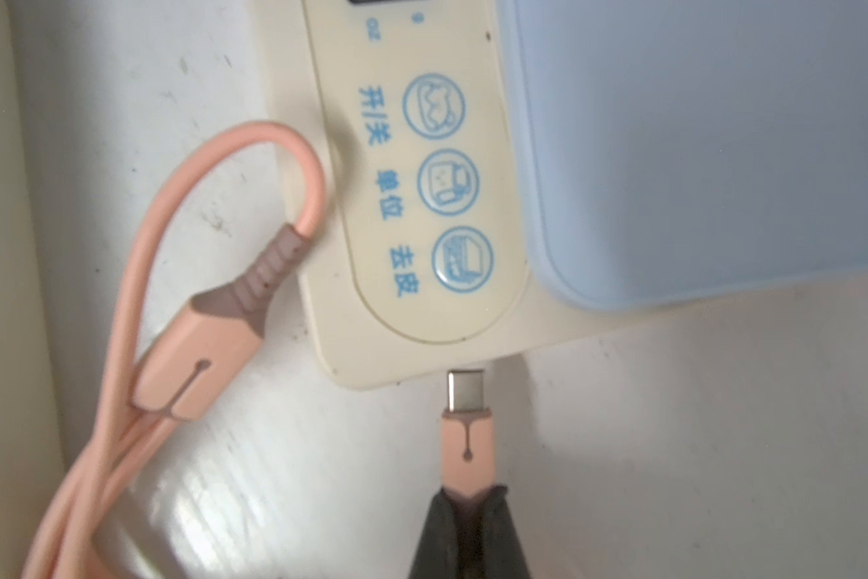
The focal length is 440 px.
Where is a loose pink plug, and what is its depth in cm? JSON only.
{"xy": [215, 341], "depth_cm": 7.8}
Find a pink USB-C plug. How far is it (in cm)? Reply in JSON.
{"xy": [467, 423], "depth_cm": 8.5}
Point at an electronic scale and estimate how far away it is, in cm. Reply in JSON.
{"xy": [431, 186], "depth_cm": 8.9}
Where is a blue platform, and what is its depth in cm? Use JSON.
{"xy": [784, 84], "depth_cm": 8.7}
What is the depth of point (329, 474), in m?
0.10
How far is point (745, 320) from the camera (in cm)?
12.0
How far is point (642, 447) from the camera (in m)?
0.12
